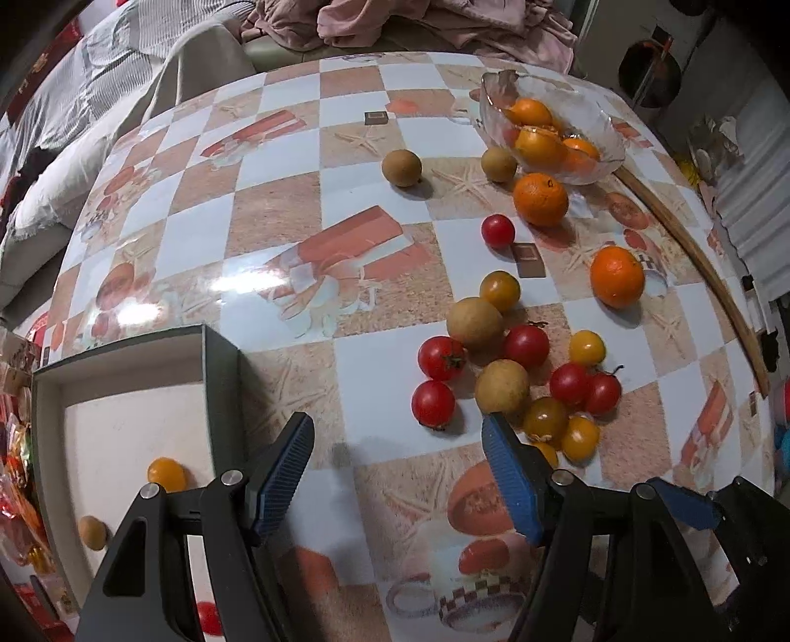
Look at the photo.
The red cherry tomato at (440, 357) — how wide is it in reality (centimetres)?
2.1 cm
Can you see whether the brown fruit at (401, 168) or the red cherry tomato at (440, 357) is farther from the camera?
the brown fruit
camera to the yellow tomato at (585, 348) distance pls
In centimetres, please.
13.3 cm
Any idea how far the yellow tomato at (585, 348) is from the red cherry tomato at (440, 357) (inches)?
3.0 in
